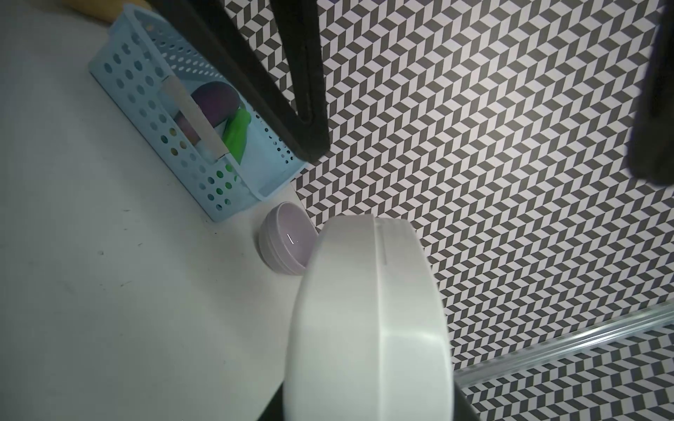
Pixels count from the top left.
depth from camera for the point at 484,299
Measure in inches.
The depth is 24.1 in.

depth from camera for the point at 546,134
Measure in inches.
The depth is 19.2 in.

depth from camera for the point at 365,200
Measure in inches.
The depth is 23.1 in.

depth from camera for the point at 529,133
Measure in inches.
The depth is 19.4 in.

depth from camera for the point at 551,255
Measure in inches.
The depth is 22.0 in.

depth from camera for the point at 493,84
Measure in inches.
The depth is 18.8 in.

